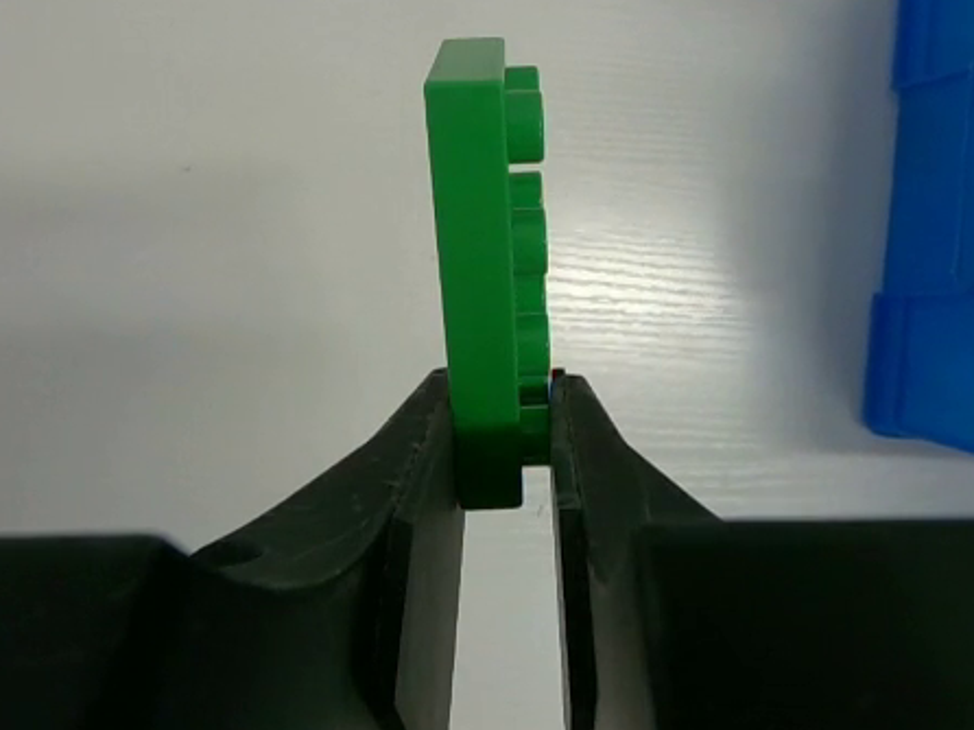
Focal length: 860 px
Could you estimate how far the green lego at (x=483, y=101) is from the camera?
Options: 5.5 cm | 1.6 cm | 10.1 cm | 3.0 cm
10.1 cm
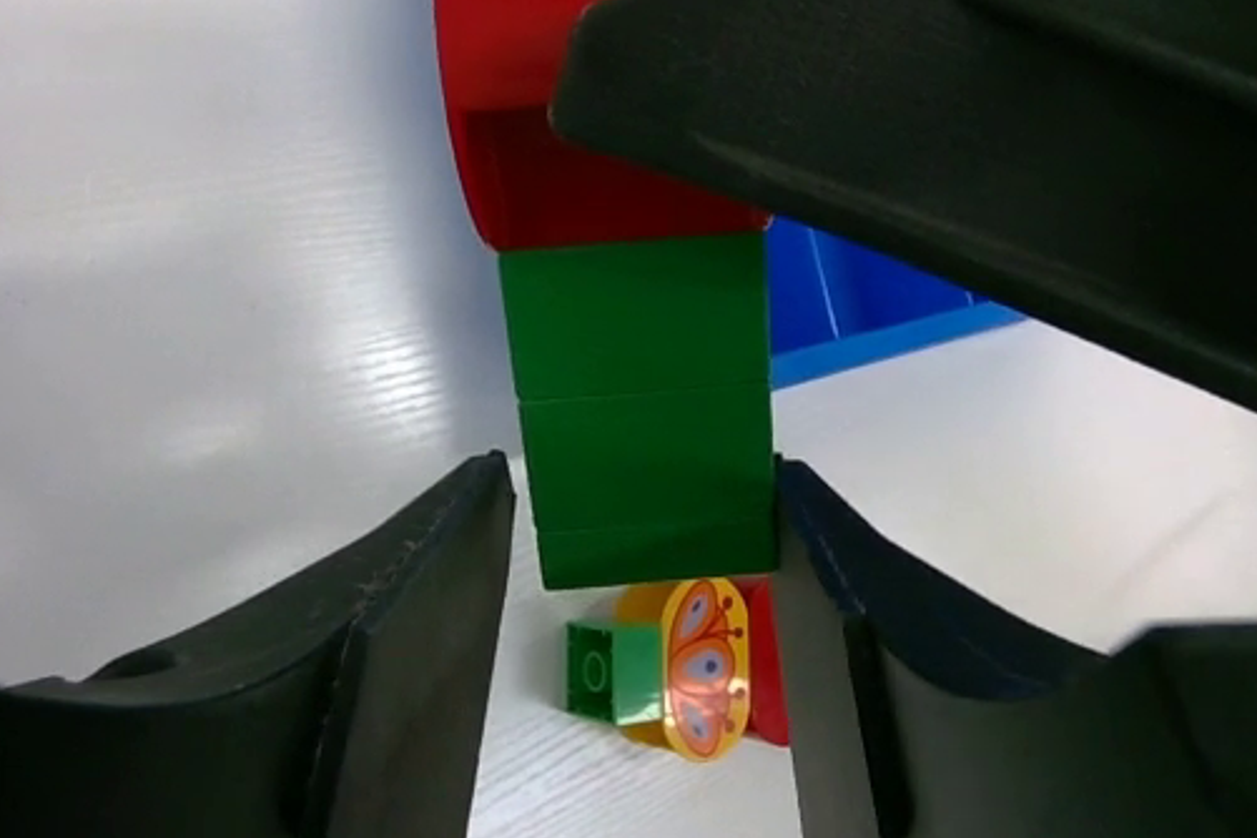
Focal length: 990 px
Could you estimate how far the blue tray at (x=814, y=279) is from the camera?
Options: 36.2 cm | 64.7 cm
36.2 cm
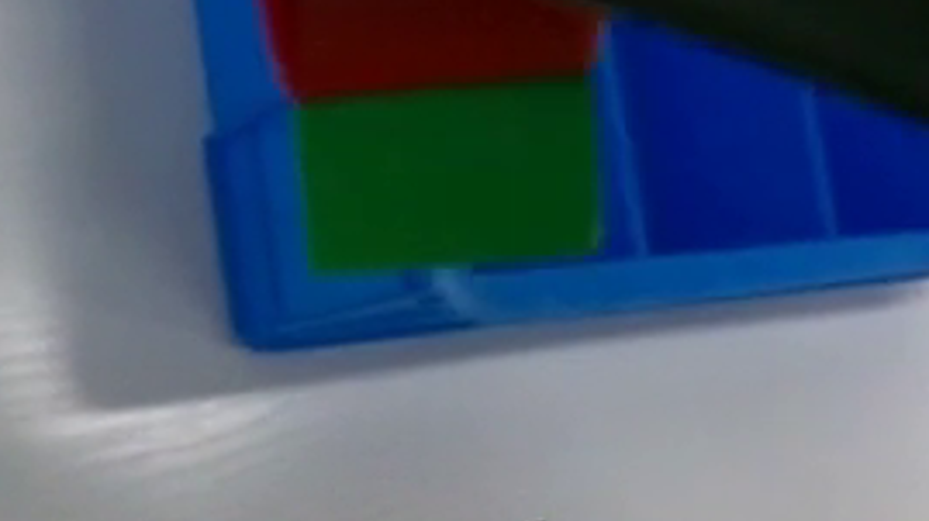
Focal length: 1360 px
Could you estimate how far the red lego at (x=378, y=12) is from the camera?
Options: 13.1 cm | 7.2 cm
13.1 cm
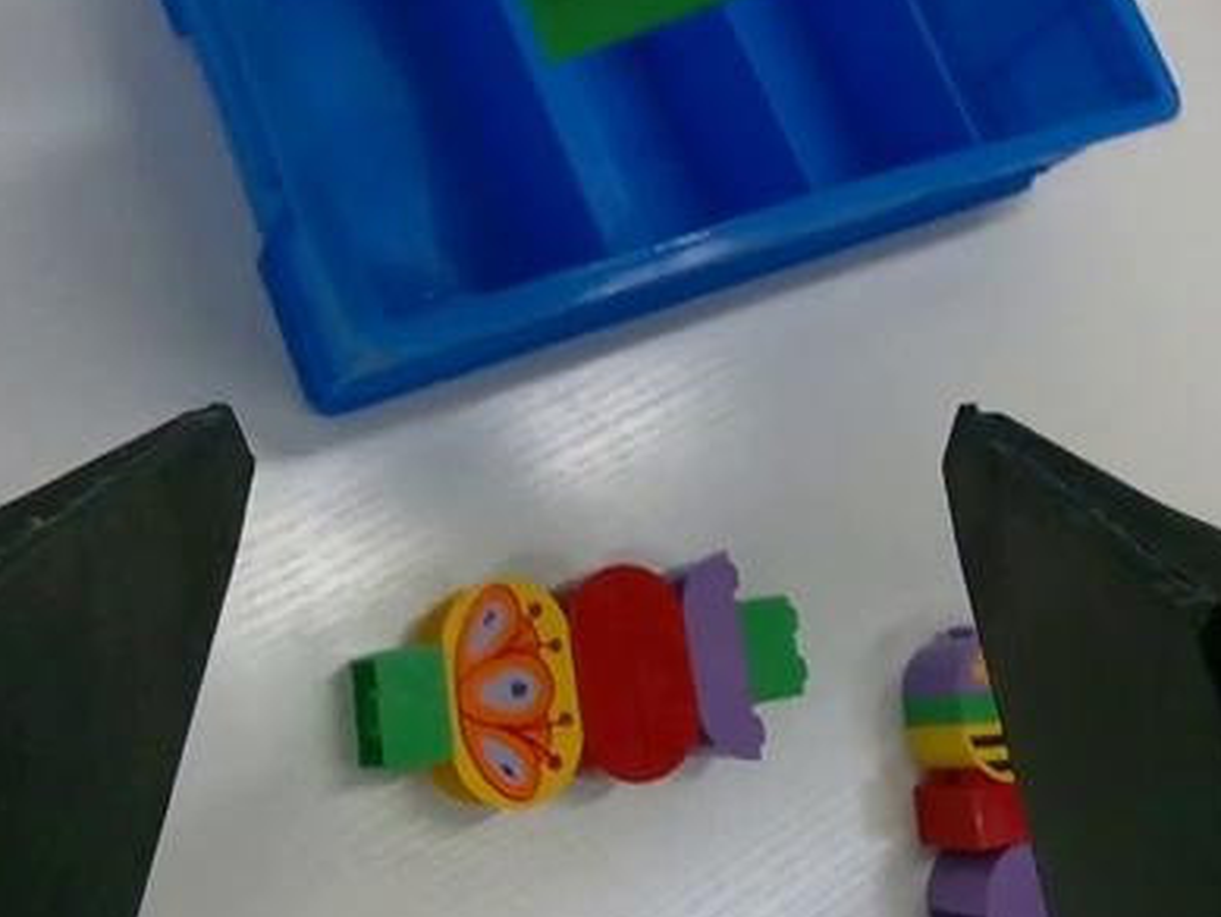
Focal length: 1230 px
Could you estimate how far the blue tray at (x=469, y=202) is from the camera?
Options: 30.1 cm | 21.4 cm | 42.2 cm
42.2 cm
